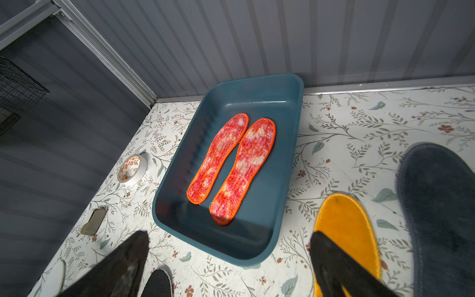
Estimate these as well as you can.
[request] Which side of the smooth teal storage box at pixel column 256, row 103 is the fuzzy orange-yellow insole at pixel column 344, row 221 on in the image, left or right?
(A) left (B) right
[reply] (B)
[request] Which is it for the smooth teal storage box at pixel column 256, row 103 to reach the fuzzy orange-yellow insole at pixel column 344, row 221: farther from the camera, or closer to it?
(A) farther (B) closer
[reply] (B)
[request] The smooth teal storage box at pixel column 256, row 103 is the goal: which vertical direction on screen gets the fuzzy orange-yellow insole at pixel column 344, row 221 there?
(A) down (B) up
[reply] (B)
